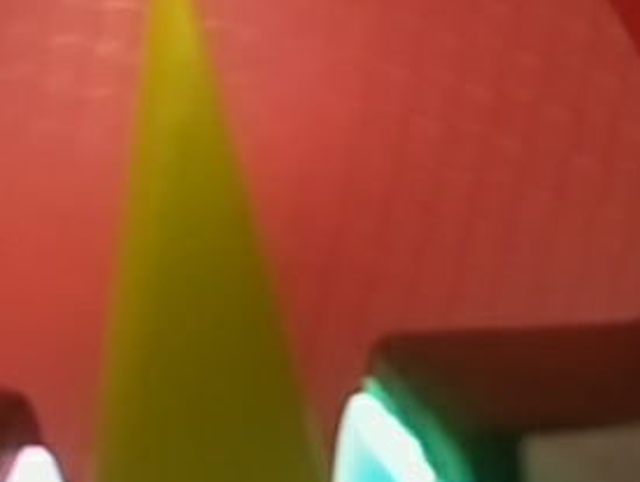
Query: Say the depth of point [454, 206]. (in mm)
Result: approximately 156 mm
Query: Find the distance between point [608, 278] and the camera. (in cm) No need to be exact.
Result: approximately 16 cm
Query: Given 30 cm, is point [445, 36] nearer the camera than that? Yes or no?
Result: yes
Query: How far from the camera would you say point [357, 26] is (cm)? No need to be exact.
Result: approximately 15 cm
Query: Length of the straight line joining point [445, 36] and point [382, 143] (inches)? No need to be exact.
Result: approximately 1 in
